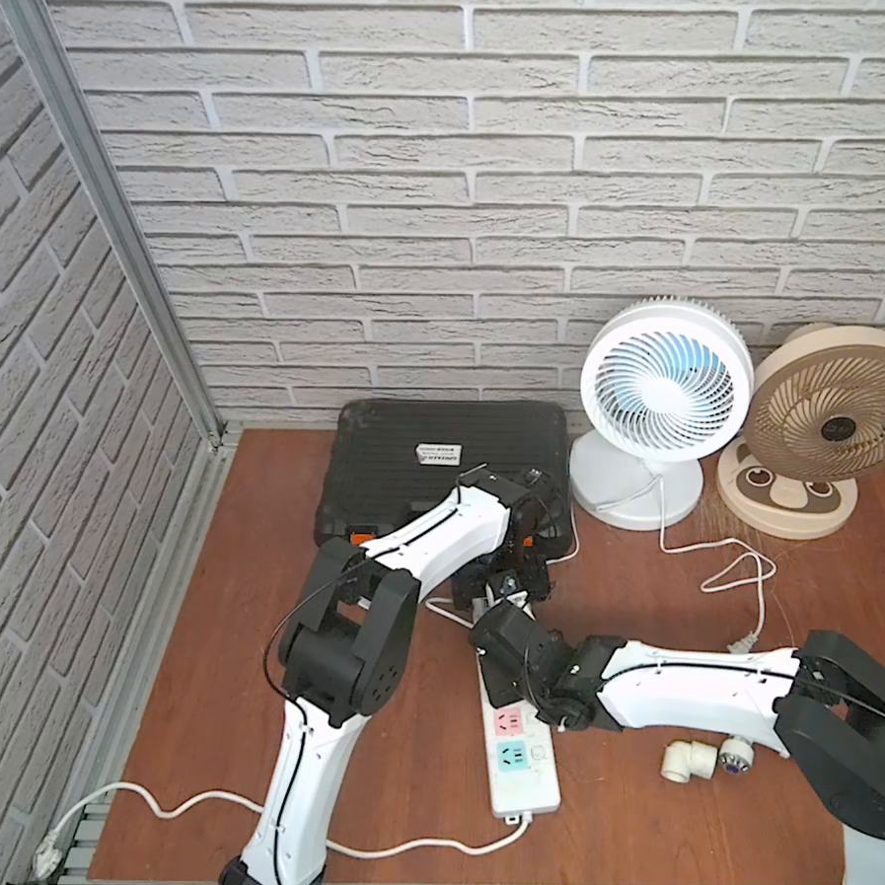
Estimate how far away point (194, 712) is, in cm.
91.1
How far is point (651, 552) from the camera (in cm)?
107.6
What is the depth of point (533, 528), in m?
0.792
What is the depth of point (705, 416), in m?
0.906
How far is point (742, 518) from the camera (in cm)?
110.6
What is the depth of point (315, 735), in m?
0.600
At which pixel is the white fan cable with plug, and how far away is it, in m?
(747, 642), 0.937 m
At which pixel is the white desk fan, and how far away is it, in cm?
(660, 397), 93.4 cm
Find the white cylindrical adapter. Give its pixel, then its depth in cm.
(682, 761), 84.7 cm
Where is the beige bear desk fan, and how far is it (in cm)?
(832, 409), 92.3 cm
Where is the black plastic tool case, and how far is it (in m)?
(383, 460), 1.081 m
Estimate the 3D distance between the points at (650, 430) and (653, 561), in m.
0.213
